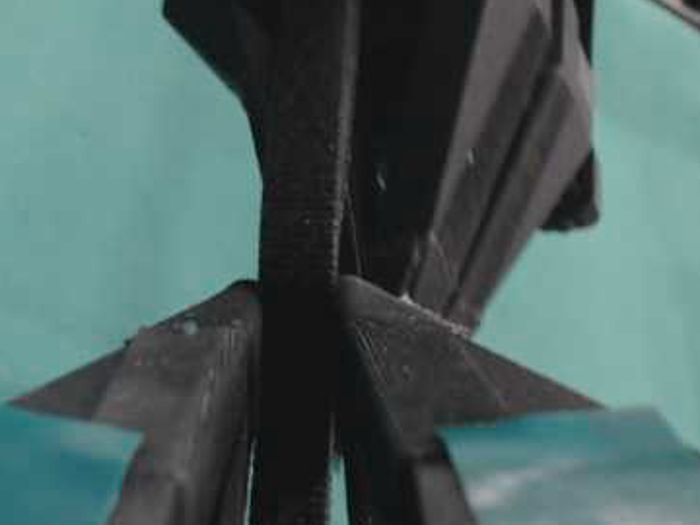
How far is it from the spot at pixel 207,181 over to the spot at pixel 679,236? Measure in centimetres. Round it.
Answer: ~29 centimetres
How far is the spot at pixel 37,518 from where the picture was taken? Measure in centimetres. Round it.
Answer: ~8 centimetres
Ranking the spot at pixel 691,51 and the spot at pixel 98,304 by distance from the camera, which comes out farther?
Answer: the spot at pixel 691,51
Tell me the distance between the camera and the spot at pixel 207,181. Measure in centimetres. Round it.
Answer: ~50 centimetres
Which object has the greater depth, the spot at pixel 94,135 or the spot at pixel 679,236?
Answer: the spot at pixel 679,236
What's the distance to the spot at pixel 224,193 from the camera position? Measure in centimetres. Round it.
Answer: ~50 centimetres
